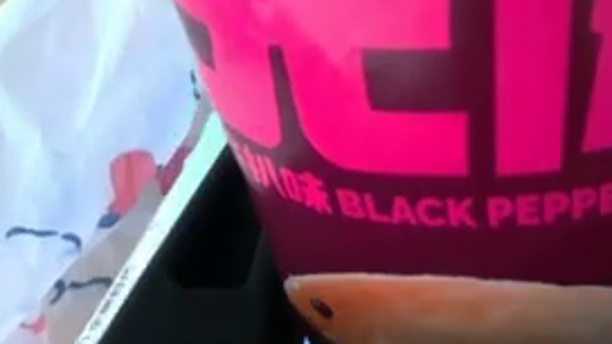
Give me the difference in range between the surface at <30, 23> and the surface at <187, 237>, the first being farther. Use millimeters. Use a full sentence.
How much farther the surface at <30, 23> is than the surface at <187, 237> from the camera: 135 mm.
Tell me: the surface at <174, 133> or the surface at <394, 295>, which is nearer the camera? Use a full sentence.
Between the surface at <394, 295> and the surface at <174, 133>, the nearer to the camera turns out to be the surface at <394, 295>.
Estimate how far from the lens the surface at <70, 147> is. Use millimeters. Use a full sentence.
Looking through the camera, the surface at <70, 147> is about 237 mm away.
What's the camera's distance to the surface at <394, 185> (millimeters)? Use a full sentence.
In camera coordinates, the surface at <394, 185> has a depth of 64 mm.
